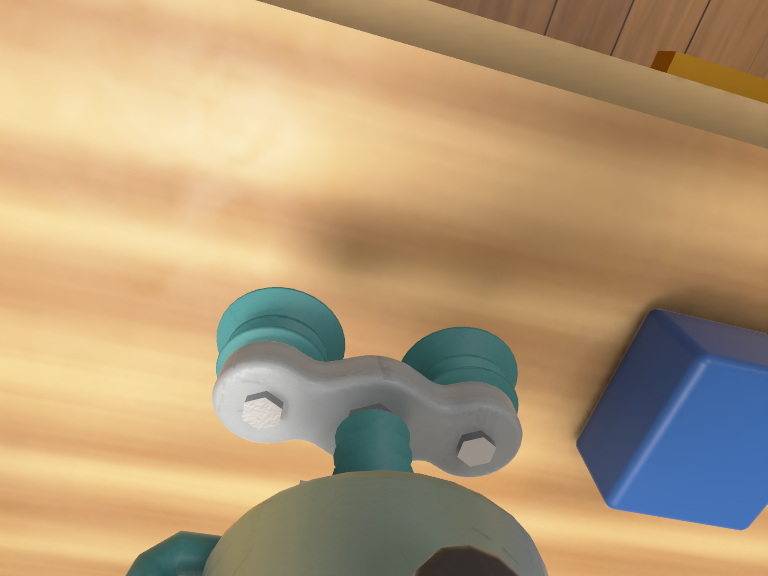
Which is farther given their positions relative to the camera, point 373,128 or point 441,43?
point 441,43

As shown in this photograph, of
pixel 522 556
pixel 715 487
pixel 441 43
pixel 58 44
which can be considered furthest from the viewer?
pixel 441 43

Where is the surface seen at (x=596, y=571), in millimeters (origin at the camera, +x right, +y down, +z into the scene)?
(109, 145, 255)

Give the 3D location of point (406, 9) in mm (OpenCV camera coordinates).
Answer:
(11, -133, 237)

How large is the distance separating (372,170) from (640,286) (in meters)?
0.11

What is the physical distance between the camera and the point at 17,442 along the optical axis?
0.21 metres

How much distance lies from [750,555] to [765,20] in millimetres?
1100

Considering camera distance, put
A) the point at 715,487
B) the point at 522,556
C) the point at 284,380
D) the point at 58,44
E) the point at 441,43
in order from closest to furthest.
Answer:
the point at 522,556 < the point at 284,380 < the point at 58,44 < the point at 715,487 < the point at 441,43

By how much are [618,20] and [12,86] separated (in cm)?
107.3

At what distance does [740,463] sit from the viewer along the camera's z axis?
17.2 cm

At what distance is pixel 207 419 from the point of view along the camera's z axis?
204mm

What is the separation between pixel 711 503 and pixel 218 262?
197 mm

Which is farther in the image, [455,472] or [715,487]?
[715,487]

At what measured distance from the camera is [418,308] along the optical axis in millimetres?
184

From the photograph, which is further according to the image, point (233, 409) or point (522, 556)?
point (233, 409)

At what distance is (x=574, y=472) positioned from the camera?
0.732 feet

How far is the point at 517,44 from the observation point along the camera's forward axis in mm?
245

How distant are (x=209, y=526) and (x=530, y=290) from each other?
18.1 cm

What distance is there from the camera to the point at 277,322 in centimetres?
11.7

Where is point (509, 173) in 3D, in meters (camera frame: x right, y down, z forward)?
(0.041, -0.037, 0.162)

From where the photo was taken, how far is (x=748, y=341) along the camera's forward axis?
0.570 feet

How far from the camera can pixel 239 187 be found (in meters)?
0.16

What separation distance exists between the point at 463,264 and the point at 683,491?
113 millimetres
